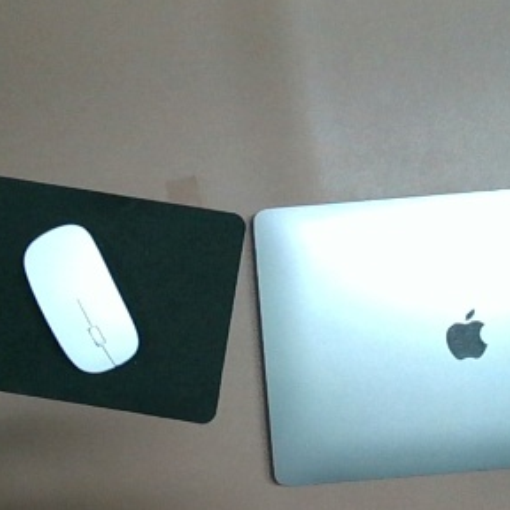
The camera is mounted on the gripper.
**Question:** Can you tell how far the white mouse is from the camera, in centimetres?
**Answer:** around 50.3 centimeters

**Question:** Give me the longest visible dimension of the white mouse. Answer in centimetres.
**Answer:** around 11.0 centimeters

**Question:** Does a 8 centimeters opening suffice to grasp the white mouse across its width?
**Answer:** yep

